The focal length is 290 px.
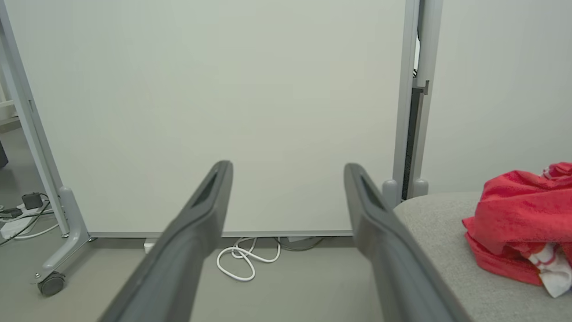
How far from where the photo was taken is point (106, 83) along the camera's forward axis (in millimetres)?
716

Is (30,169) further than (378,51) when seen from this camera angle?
Yes

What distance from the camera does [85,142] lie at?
0.788 m

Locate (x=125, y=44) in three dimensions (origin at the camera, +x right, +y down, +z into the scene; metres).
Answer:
(-0.387, -0.282, 0.675)

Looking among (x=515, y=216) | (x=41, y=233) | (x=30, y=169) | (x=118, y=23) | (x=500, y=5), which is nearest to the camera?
(x=515, y=216)

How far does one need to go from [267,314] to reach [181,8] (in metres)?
0.744

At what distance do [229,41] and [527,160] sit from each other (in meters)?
0.813

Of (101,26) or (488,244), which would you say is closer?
(488,244)

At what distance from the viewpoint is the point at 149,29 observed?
0.658 meters

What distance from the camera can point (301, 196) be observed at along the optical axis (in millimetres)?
807

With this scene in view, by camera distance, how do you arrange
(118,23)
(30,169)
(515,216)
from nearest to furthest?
(515,216) < (118,23) < (30,169)

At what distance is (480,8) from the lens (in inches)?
23.01

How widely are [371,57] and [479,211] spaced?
451 millimetres

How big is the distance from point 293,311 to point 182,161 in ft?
1.588

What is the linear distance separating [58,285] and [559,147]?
4.585 feet

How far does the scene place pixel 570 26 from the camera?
1.892 feet

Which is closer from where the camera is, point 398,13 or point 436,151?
point 398,13

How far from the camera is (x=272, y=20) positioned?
631 millimetres

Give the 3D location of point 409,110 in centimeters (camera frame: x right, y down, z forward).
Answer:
(30.5, -12.4, 69.1)

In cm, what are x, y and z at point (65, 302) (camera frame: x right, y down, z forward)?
(-59.5, 38.0, 75.1)

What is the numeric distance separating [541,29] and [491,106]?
0.627ft

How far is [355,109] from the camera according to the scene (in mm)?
697

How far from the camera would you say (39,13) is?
660mm
